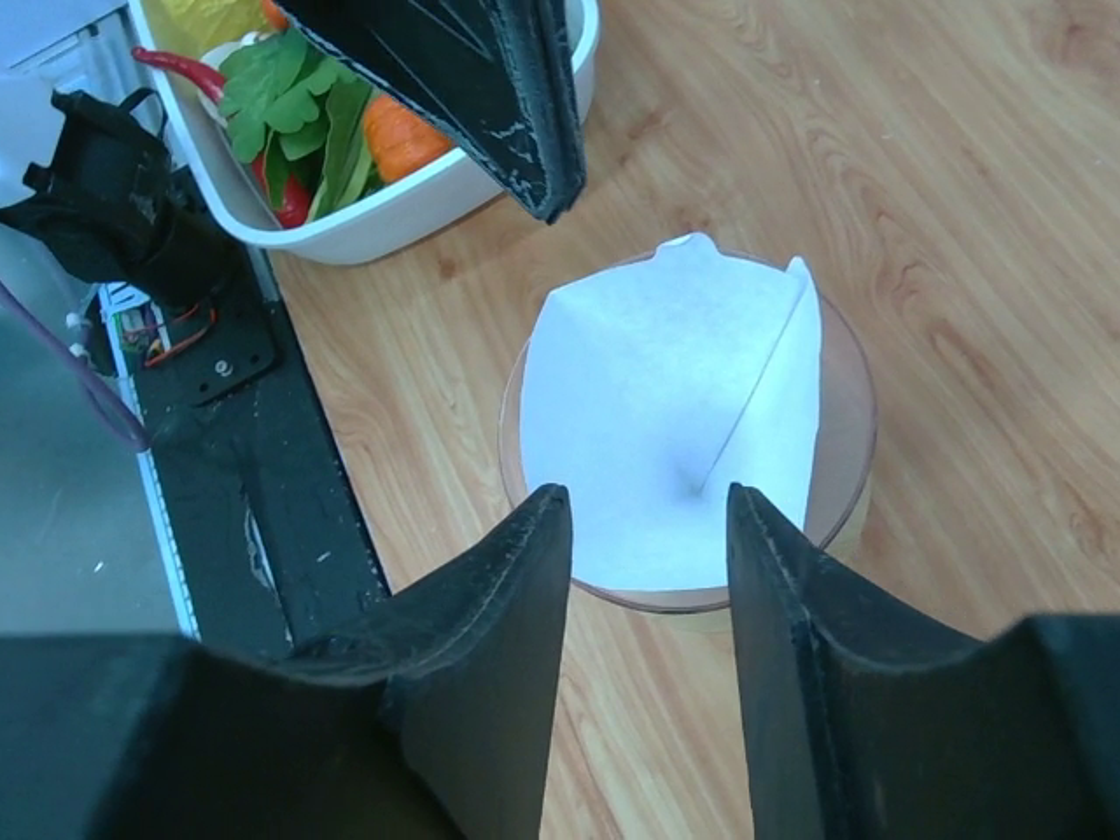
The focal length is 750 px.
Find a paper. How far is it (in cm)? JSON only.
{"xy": [676, 342], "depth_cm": 23.8}
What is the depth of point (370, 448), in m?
0.481
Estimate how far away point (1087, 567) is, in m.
0.386
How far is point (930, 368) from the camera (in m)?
0.432
